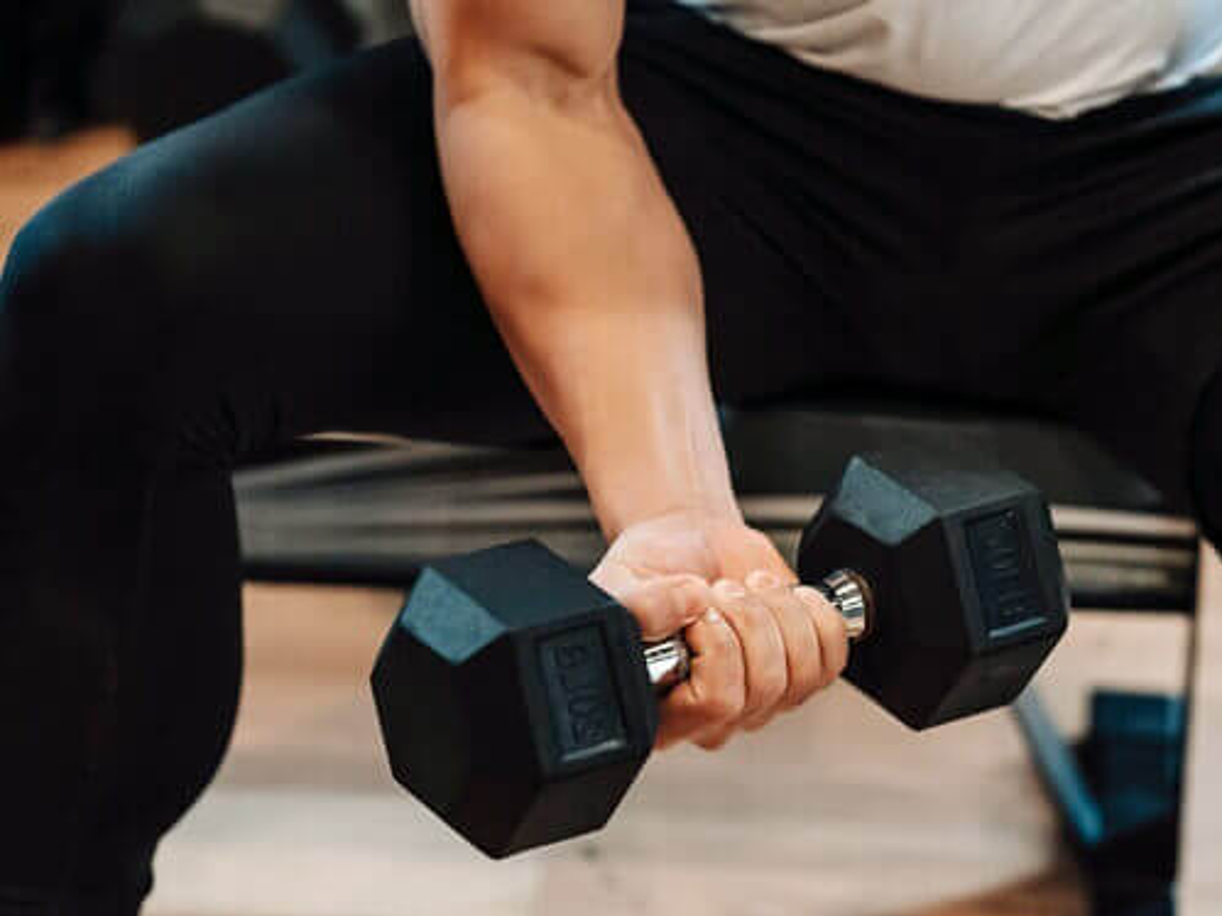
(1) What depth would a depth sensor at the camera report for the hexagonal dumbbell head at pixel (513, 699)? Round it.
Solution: 1.3 m.
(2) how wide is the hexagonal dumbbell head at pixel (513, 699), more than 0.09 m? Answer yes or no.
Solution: Yes.
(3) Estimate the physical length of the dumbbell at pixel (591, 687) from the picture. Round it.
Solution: 0.3 m.
